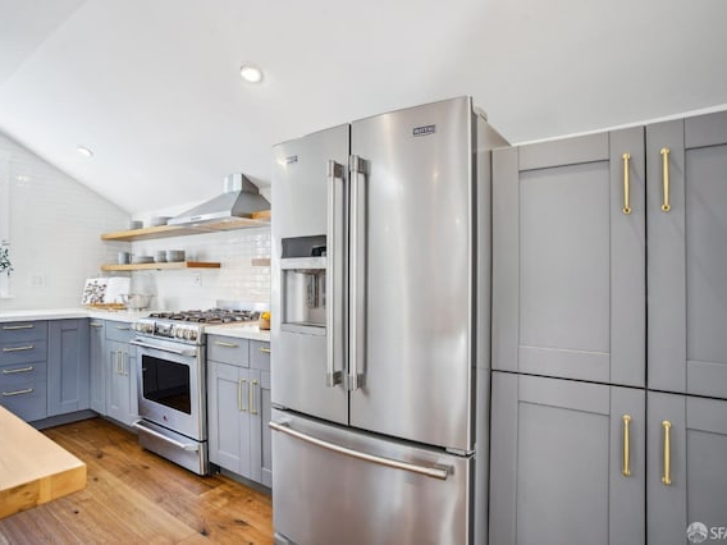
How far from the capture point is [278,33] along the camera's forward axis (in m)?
2.22

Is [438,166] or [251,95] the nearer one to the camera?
[438,166]

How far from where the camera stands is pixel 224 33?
233 centimetres

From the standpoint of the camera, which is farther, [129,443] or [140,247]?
[140,247]

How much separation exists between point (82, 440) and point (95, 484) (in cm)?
95

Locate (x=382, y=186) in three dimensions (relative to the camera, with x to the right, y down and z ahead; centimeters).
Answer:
(7, -34, 169)

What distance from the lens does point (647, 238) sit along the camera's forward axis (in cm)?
139

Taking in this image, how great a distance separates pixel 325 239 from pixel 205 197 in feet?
8.26

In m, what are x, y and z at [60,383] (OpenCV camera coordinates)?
(-2.65, 0.97, 3.76)

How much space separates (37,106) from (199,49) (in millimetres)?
2030

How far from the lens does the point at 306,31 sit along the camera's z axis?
2.15 meters

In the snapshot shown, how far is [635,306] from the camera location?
4.57 ft

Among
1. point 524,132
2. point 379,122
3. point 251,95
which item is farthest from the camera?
point 251,95

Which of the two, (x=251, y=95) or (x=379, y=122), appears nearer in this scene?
(x=379, y=122)

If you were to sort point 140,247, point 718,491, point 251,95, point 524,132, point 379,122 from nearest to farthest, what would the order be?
point 718,491, point 379,122, point 524,132, point 251,95, point 140,247

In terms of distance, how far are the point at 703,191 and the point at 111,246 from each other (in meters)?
5.21

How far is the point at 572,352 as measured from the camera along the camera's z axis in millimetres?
1495

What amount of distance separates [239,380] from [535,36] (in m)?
2.33

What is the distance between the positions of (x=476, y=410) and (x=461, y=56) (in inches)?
60.9

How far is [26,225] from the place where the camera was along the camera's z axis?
165 inches

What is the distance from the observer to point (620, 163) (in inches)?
56.0

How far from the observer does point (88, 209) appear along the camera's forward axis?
4.60 metres

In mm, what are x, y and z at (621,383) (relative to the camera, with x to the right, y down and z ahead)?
(844, 362, 1409)
